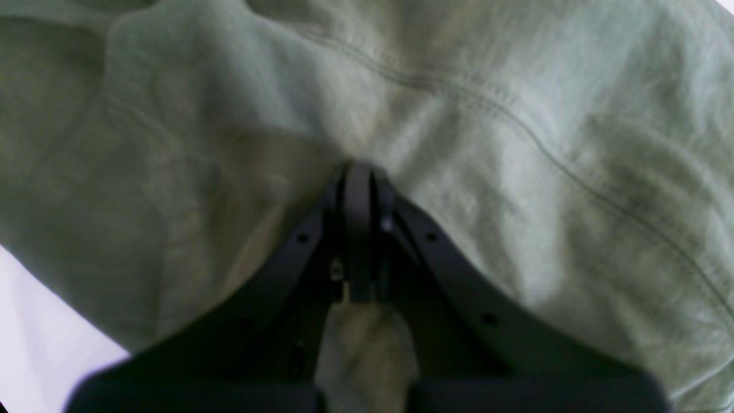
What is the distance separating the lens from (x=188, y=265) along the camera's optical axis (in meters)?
0.117

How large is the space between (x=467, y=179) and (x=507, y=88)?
36 mm

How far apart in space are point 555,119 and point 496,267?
0.060 meters

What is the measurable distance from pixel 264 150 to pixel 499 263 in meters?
0.096

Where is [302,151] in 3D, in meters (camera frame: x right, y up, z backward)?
(-0.024, 0.021, -0.116)

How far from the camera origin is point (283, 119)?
11.5 centimetres

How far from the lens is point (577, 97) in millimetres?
119

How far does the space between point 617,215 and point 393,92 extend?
0.319 feet

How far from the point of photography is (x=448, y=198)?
0.113 metres

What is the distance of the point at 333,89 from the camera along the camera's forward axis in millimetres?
115

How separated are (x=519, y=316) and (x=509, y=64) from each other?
0.094 m

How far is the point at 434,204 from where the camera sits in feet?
0.370

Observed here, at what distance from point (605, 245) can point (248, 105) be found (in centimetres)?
14.4

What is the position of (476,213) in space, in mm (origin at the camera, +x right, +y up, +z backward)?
(40, -2, -114)

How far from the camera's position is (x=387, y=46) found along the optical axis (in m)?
0.119

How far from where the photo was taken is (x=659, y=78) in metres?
0.119

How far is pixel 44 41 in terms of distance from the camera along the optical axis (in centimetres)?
12.1

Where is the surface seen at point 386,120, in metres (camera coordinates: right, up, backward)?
(0.007, 0.032, -0.116)
